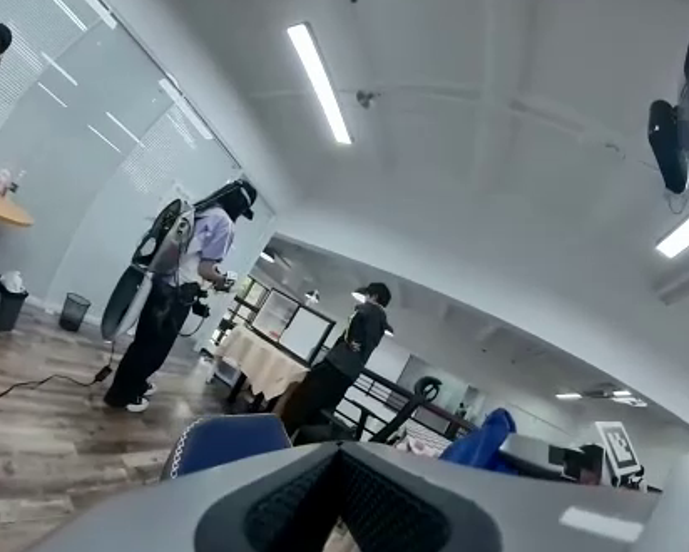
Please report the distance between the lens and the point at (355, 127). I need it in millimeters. 3170 millimeters.
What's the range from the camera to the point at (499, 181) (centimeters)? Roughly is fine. 296 centimeters from the camera.
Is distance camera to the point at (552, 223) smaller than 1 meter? no
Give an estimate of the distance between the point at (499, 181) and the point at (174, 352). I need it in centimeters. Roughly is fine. Around 463 centimeters.
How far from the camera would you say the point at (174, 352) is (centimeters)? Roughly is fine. It's 268 centimeters away.
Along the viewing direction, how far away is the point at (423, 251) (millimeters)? 3158 millimeters, roughly.
